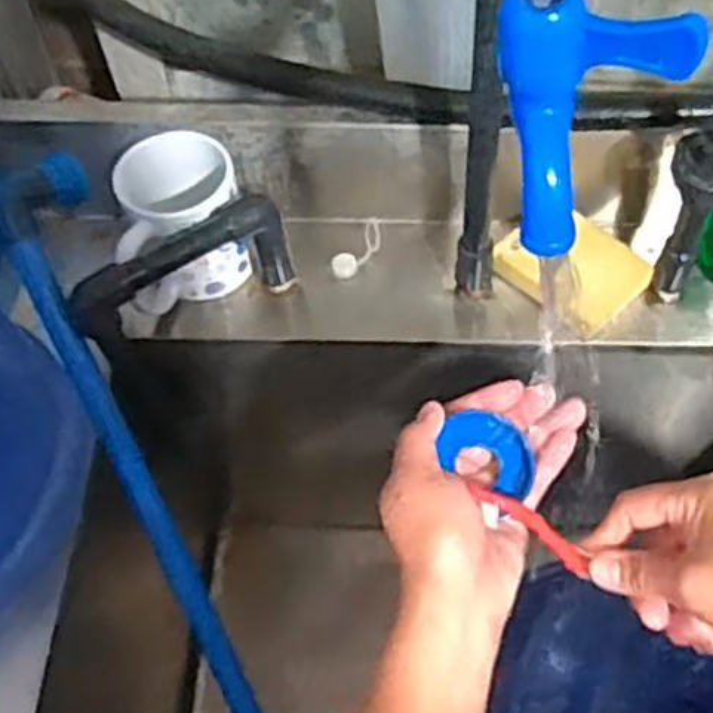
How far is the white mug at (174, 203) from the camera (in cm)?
68.3
